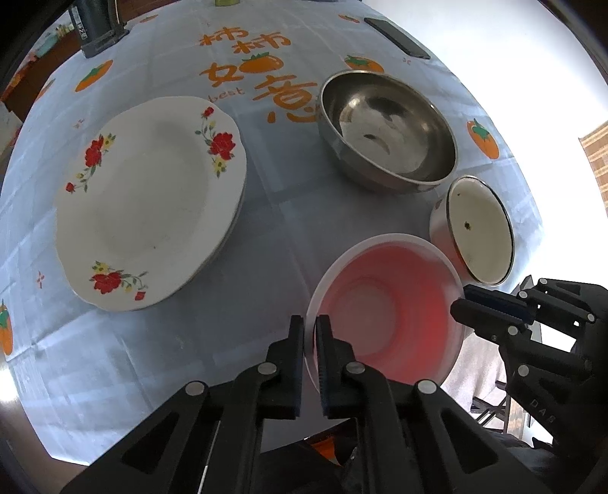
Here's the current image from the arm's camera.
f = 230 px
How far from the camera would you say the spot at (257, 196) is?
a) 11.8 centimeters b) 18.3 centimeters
b) 18.3 centimeters
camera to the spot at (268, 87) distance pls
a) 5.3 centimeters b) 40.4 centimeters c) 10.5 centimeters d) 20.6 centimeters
d) 20.6 centimeters
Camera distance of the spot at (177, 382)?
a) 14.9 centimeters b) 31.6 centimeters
a) 14.9 centimeters
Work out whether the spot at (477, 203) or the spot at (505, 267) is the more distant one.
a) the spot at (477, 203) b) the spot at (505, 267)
a) the spot at (477, 203)
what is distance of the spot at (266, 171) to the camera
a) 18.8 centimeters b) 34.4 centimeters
a) 18.8 centimeters
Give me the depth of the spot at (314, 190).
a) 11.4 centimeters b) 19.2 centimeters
b) 19.2 centimeters
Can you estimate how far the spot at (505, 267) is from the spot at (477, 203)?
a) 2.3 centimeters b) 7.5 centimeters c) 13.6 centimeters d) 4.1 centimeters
b) 7.5 centimeters
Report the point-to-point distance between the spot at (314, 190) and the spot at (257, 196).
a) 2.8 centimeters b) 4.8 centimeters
b) 4.8 centimeters
